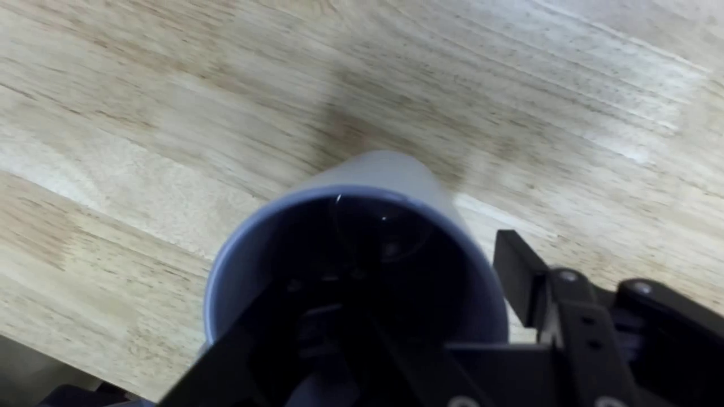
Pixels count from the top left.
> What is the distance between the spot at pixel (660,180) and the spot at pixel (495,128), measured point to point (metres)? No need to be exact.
0.09 metres.
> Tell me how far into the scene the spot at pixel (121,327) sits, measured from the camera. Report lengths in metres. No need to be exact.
0.28 metres.
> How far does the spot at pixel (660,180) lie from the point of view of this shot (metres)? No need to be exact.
0.21 metres.
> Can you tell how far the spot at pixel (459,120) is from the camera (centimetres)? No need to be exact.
22 centimetres.
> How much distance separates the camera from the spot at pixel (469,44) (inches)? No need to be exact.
8 inches.
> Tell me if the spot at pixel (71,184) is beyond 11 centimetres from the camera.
Yes.
